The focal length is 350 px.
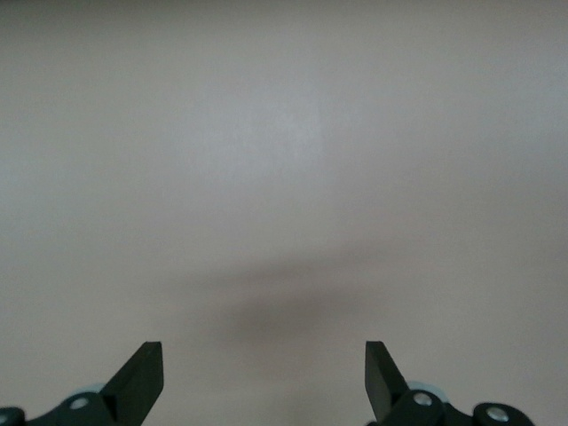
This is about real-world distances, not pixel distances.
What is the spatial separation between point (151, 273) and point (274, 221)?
0.222 meters

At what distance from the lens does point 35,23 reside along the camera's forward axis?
52.9 cm

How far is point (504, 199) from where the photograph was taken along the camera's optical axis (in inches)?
22.65

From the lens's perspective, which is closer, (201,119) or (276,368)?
(201,119)

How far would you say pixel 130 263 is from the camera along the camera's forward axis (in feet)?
1.855

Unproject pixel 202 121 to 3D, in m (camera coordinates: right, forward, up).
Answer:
(-0.134, 0.549, 0.153)

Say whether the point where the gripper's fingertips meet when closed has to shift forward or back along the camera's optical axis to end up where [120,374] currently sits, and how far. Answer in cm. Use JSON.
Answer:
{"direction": "back", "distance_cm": 4.5}

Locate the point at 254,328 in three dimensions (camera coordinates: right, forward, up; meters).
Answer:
(-0.055, 0.581, -0.189)

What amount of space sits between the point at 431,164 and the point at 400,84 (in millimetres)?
140

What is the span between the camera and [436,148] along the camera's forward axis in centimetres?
56.5

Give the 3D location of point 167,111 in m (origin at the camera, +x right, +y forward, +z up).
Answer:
(-0.191, 0.547, 0.168)

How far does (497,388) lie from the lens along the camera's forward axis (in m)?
0.603

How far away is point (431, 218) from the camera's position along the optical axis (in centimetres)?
57.4

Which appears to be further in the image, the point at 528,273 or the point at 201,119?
the point at 528,273

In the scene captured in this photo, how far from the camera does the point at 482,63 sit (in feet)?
1.820

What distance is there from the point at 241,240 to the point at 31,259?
34.7 centimetres

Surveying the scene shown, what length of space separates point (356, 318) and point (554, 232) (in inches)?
14.51

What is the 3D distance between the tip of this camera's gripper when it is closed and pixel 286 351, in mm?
453

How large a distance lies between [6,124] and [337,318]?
62.0 centimetres

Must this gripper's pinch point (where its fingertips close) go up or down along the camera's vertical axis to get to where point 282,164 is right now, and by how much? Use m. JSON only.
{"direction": "up", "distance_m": 0.147}

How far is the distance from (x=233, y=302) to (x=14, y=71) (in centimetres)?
50.2

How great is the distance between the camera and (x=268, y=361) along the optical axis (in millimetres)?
586

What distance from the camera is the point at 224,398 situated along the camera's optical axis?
0.589 m

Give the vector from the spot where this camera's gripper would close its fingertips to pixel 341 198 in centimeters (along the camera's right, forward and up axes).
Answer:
(10.0, 40.3, 9.3)
